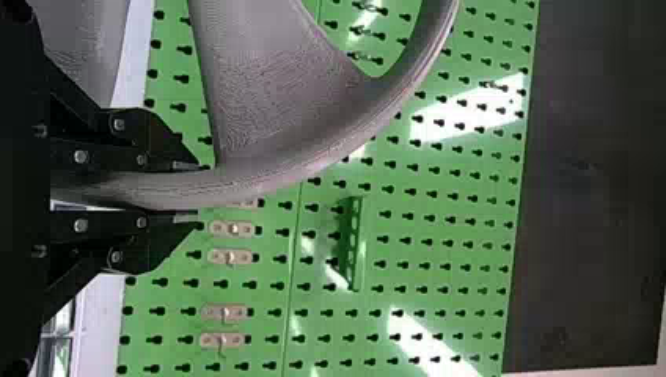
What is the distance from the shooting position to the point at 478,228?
2.388ft

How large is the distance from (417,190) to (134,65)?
1.756 ft

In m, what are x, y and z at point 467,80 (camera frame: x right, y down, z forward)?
(0.283, -0.237, 0.722)

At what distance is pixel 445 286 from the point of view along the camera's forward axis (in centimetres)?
71.1

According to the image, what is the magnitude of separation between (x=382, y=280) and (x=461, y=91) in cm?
42.4

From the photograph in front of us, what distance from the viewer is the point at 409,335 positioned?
69.2 centimetres

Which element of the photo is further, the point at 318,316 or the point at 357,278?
the point at 318,316

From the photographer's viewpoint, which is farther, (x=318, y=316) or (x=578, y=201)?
(x=578, y=201)

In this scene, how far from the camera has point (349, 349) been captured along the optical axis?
2.165ft

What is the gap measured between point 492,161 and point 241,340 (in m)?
0.622

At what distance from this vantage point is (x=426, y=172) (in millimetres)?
693

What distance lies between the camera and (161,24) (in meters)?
0.562

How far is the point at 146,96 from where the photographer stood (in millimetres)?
560

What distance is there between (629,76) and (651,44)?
0.370 feet

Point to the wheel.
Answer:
(258, 118)

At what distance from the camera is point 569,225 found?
2.883 feet

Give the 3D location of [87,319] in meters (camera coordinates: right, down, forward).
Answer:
(-0.315, 0.163, 0.427)

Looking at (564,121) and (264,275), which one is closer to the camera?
(264,275)
